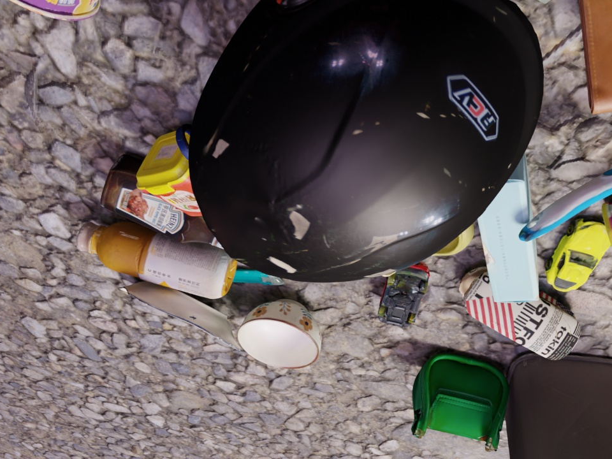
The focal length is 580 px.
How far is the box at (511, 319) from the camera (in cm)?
72.3
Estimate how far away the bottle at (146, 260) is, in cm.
73.5
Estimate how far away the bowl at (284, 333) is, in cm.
81.0
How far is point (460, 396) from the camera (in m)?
0.790
